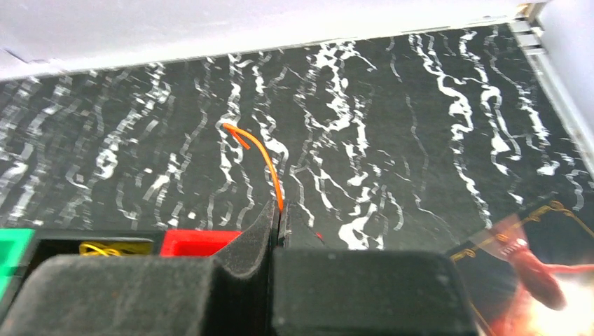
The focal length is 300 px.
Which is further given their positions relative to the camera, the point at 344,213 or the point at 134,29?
the point at 134,29

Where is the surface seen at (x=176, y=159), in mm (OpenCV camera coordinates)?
(-149, -14, 372)

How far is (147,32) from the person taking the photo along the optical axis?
0.46m

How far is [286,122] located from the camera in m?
0.38

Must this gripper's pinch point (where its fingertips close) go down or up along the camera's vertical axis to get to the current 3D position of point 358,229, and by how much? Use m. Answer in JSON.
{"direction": "down", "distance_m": 0.040}

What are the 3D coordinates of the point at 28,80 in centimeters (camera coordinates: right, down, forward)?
(-44.4, -14.9, 49.6)

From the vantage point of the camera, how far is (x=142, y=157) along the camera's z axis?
0.38m

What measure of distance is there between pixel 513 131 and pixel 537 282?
0.16 metres

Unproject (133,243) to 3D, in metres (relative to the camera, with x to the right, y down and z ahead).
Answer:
(-0.130, 0.057, 0.240)

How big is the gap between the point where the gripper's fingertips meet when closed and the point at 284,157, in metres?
0.21

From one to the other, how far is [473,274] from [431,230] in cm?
5.2

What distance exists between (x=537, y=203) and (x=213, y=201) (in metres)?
0.32

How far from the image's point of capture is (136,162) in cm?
37.8

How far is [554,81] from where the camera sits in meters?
0.35

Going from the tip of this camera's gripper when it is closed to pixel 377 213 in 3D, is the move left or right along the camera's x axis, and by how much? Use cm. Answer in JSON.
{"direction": "right", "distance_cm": 8.7}

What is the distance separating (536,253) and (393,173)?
0.14 meters

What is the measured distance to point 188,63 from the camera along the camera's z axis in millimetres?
463

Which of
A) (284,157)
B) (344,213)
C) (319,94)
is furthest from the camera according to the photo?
(319,94)

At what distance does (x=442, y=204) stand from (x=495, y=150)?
0.09m

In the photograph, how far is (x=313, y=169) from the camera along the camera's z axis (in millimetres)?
339

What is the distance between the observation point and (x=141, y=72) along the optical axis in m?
0.47

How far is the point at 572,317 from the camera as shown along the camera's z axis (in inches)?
9.03

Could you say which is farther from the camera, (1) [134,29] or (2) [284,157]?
(1) [134,29]

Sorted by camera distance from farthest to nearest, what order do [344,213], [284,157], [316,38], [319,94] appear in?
[316,38], [319,94], [284,157], [344,213]

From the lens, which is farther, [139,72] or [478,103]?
[139,72]

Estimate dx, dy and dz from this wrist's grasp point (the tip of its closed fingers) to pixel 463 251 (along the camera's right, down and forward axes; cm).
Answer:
(15.1, 5.2, 11.1)

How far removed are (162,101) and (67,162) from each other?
144 mm
